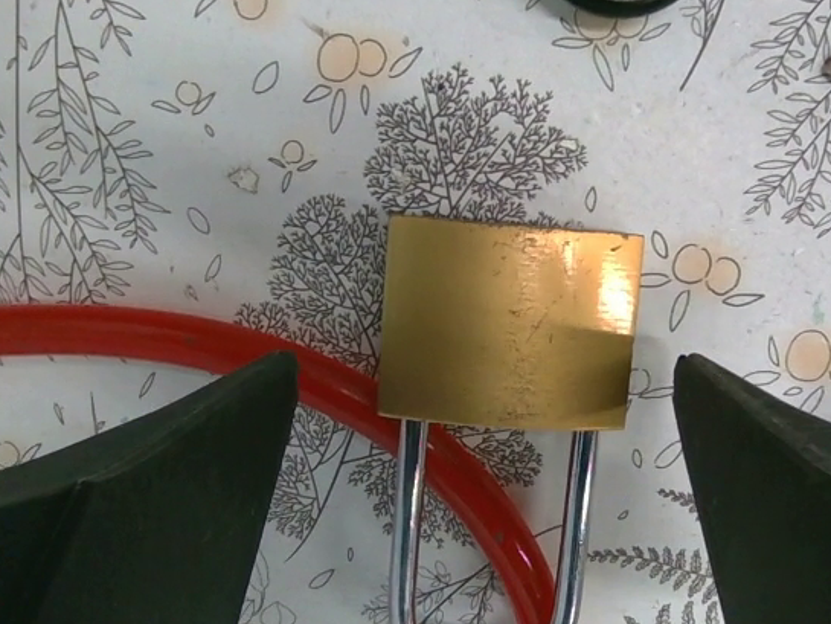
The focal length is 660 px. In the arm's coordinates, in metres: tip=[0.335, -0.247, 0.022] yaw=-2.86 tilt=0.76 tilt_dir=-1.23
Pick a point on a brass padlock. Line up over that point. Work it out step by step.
Brass padlock: pixel (508, 328)
Where the gripper would land: (485, 365)
Offset right in the image ≈ 0.005 m
Offset up in the image ≈ 0.011 m
Image right, in the arm's axes = (cos(yaw), sin(yaw)) = (cos(-2.86), sin(-2.86)) = (-0.961, -0.278)
Image up, in the arm's axes = (-sin(yaw), cos(yaw)) = (0.278, -0.961)
Move = offset right * image right + offset up * image up = 0.005 * (-0.961, -0.278) + 0.011 * (0.278, -0.961) = (-0.002, -0.012) m
Goal = tip + move = (0.335, -0.247) + (-0.002, -0.012) = (0.333, -0.259) m
Length of the move = sqrt((-0.002)^2 + (-0.012)^2) = 0.012 m
Lined up already (within 0.02 m)? 0.012 < 0.02, so yes
